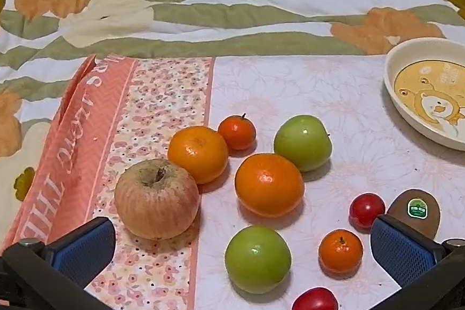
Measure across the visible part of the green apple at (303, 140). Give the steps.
Actual size ~ 5.5 cm
Endpoints: (282, 125), (328, 158)
Apparent size = sqrt((328 - 282)**2 + (158 - 125)**2) = 57 px
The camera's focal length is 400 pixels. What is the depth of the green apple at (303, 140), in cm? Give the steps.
Depth = focal length * actual size / apparent size = 400 * 5.5 / 57 = 38.6 cm
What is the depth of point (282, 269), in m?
0.291
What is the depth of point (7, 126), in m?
0.737
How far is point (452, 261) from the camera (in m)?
0.086
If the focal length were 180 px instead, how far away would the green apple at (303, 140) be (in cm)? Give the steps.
Depth = focal length * actual size / apparent size = 180 * 5.5 / 57 = 17.4 cm
